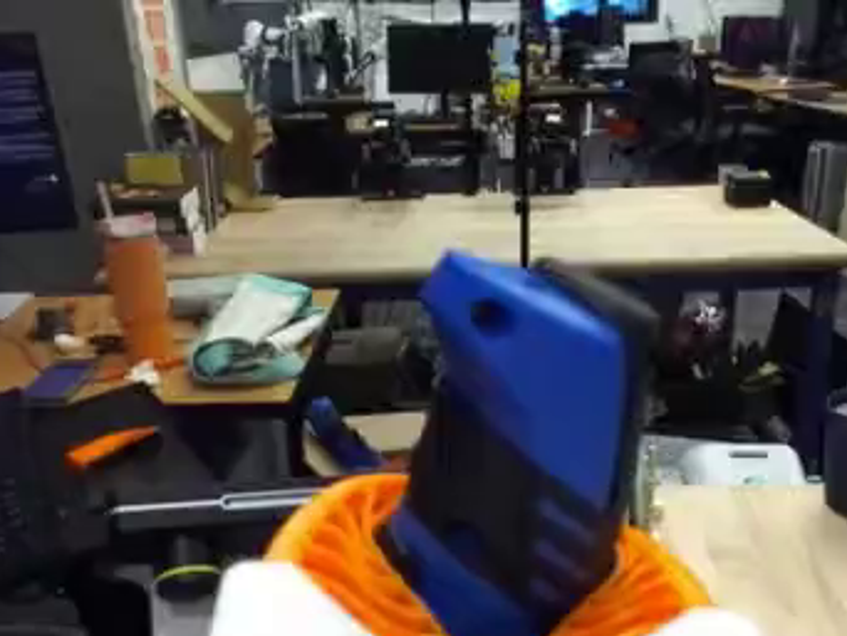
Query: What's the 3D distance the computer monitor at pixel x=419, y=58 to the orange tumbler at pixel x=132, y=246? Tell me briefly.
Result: Around 3876mm.
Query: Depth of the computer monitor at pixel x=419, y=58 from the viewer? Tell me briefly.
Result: That's 5007mm.
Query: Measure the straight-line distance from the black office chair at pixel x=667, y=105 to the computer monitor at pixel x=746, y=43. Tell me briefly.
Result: Approximately 697mm.
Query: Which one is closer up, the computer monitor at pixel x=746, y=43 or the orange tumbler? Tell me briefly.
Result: The orange tumbler is closest.
